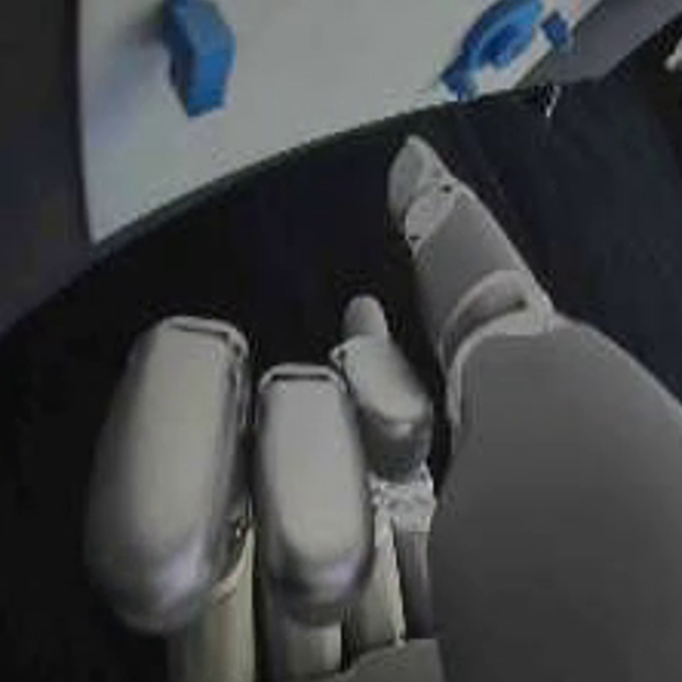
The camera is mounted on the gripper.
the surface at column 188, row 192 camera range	197 millimetres
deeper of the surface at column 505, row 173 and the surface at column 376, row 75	The surface at column 505, row 173
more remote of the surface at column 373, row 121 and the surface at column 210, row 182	The surface at column 373, row 121
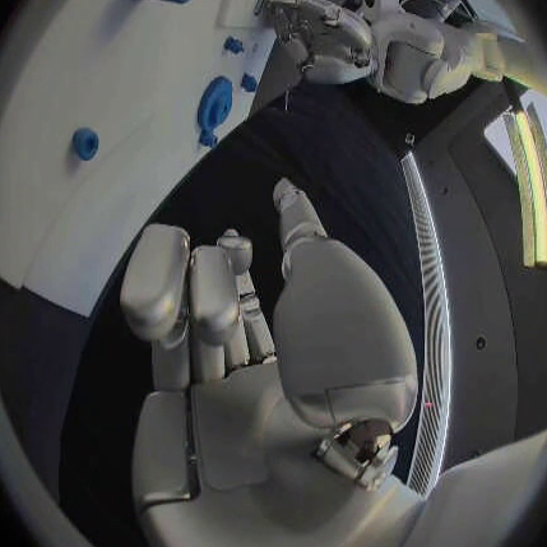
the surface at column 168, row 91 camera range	95 millimetres
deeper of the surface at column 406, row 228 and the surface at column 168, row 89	The surface at column 406, row 228
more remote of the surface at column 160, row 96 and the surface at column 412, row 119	The surface at column 412, row 119
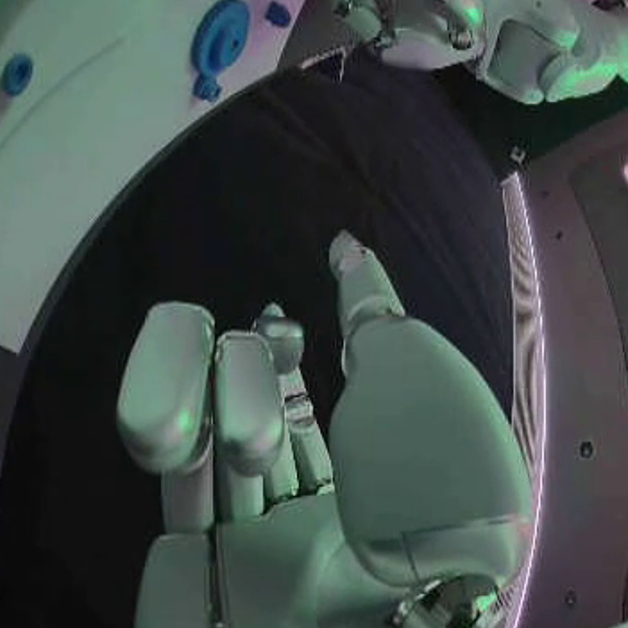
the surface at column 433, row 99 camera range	1531 millimetres
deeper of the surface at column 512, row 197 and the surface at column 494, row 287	The surface at column 512, row 197
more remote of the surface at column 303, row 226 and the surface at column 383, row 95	The surface at column 383, row 95
